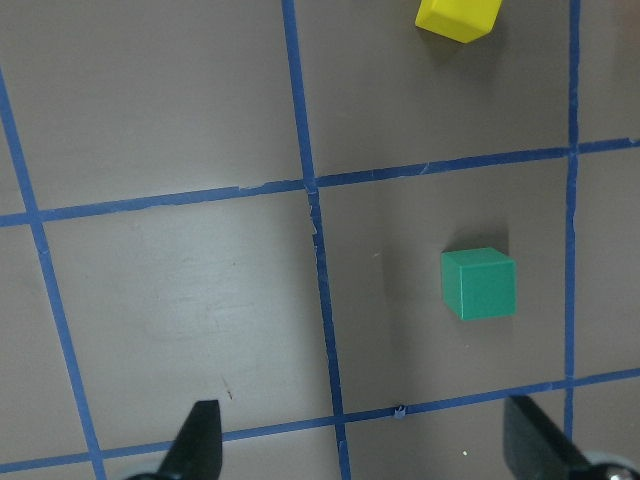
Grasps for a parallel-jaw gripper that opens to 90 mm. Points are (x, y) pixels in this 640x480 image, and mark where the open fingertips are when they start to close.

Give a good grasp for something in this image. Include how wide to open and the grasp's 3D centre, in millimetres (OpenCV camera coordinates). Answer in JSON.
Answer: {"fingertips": [[434, 311], [511, 246]], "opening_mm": 90, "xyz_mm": [136, 34, 420]}

